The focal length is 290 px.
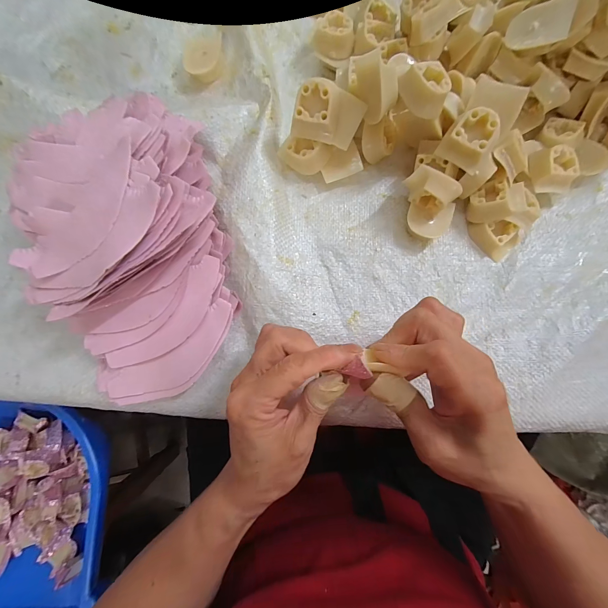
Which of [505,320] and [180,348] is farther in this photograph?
[505,320]

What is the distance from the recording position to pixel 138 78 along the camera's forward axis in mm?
296

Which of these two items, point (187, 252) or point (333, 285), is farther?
point (333, 285)

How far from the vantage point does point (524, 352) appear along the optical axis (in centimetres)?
25.9

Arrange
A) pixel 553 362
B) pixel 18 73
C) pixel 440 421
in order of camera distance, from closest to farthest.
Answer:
pixel 440 421 < pixel 553 362 < pixel 18 73

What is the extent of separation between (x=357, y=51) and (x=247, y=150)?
6.25 inches

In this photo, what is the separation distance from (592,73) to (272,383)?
1.262 ft

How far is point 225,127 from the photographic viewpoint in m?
0.274

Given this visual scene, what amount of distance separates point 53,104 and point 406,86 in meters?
0.299

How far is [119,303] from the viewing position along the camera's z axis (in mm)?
230

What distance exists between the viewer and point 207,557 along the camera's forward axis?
0.188 metres

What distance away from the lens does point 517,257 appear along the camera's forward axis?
0.275m

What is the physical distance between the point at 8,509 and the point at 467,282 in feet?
2.253

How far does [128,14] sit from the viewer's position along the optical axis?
30.9 centimetres

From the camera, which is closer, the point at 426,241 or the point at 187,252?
the point at 187,252

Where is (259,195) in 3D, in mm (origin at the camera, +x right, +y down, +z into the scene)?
(-40, -97, 255)

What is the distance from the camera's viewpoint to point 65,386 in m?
0.242

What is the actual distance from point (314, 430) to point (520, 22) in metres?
0.391

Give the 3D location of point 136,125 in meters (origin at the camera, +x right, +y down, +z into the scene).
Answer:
(-0.127, -0.136, 0.216)

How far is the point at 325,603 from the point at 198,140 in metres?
0.374

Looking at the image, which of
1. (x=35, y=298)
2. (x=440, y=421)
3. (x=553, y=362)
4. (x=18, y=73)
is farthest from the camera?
(x=18, y=73)

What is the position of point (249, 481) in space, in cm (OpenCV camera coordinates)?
(-3.3, 10.8, 17.3)

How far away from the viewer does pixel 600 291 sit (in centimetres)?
27.0
